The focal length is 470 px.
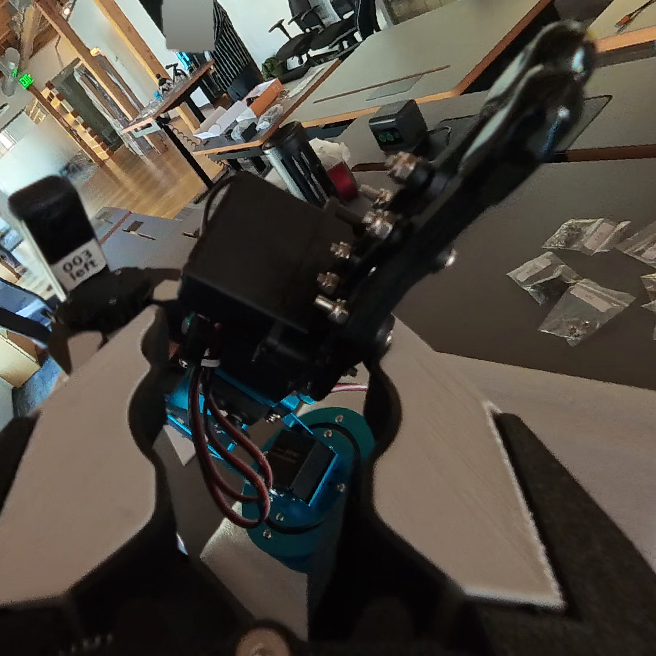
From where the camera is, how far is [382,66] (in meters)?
2.290

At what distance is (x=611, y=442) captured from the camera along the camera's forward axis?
1.097 feet

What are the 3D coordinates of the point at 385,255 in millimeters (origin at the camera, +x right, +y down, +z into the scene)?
(11, -15, 105)

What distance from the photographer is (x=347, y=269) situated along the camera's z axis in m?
0.114

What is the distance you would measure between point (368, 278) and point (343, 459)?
0.806 ft

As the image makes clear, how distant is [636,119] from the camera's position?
1.814 ft

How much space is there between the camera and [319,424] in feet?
1.186

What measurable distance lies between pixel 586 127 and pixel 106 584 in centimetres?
66.8

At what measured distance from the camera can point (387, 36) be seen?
2587mm

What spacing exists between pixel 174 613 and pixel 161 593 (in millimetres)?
21

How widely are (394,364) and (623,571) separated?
2.11 inches

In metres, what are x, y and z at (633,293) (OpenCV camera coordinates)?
(0.235, -0.026, 0.408)

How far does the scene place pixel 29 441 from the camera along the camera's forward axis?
7.7cm

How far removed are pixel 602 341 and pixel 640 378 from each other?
1.69 inches

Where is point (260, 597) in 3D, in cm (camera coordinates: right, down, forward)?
(-5.7, 22.3, 37.5)

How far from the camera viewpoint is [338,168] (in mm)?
754

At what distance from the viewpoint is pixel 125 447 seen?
79 millimetres
